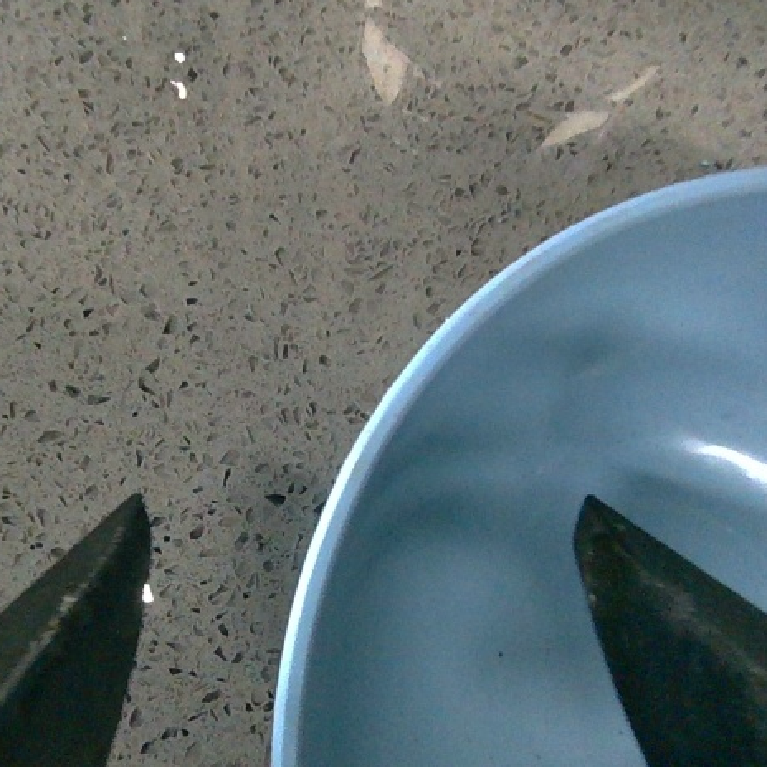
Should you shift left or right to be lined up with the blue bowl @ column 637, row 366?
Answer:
right
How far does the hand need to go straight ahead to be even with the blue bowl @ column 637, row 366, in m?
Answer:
0.019
